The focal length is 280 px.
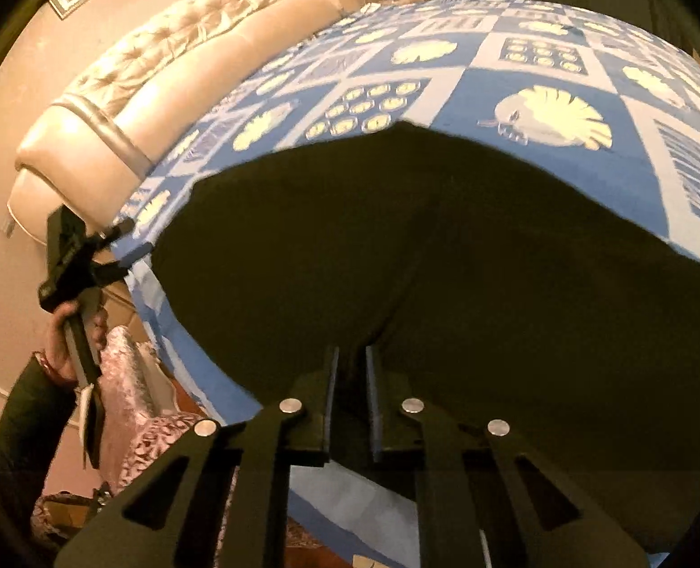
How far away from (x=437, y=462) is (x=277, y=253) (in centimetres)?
17.7

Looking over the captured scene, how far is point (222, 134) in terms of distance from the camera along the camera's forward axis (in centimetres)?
52.1

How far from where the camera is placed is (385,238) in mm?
164

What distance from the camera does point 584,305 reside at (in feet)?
0.330

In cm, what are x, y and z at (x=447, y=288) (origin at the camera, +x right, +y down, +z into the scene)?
(5.0, 0.3, 13.6)

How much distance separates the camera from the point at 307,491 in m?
0.128

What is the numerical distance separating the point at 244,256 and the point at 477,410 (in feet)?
0.643

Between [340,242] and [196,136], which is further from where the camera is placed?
[196,136]

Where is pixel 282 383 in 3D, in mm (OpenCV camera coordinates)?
(-40, 59, 154)

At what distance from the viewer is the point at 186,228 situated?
0.292 m

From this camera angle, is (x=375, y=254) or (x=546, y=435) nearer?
(x=546, y=435)

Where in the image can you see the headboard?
[128,96]

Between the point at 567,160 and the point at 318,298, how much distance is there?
8.58 inches

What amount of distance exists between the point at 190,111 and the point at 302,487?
1.038 meters

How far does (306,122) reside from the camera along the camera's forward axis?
35.1 centimetres

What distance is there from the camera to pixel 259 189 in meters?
0.245

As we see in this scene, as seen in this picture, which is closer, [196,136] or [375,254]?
[375,254]

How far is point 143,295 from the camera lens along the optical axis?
1.080 ft
